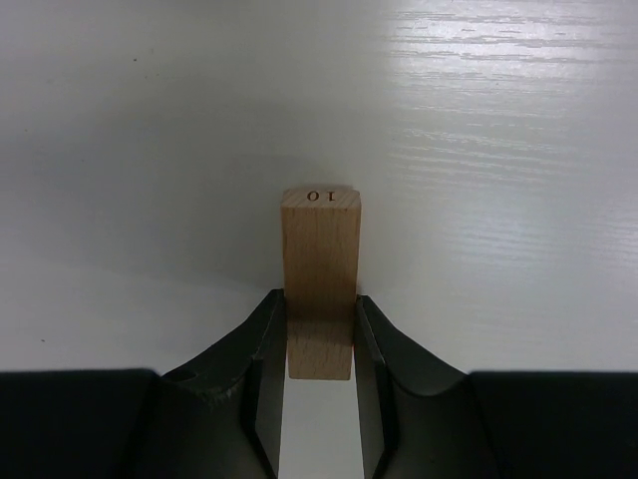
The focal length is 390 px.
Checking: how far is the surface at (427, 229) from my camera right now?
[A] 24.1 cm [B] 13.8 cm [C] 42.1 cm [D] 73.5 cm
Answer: B
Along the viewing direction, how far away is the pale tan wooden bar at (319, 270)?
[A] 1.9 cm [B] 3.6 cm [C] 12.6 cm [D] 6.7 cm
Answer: C
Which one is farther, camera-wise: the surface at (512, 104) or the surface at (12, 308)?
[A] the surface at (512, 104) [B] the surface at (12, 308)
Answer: B
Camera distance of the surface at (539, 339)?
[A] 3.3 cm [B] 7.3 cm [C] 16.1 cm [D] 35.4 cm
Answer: C
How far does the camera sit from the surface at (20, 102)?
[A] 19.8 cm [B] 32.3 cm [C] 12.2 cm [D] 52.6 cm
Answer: C
